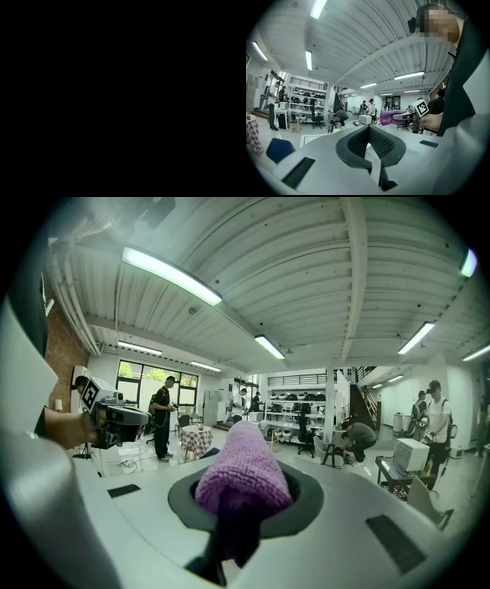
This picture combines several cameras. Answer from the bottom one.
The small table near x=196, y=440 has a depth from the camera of 2.2 metres.
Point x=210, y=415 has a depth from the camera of 5.8 metres.
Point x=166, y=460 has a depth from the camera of 2.2 metres.
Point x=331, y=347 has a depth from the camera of 2.8 metres.
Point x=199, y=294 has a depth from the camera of 1.1 metres.
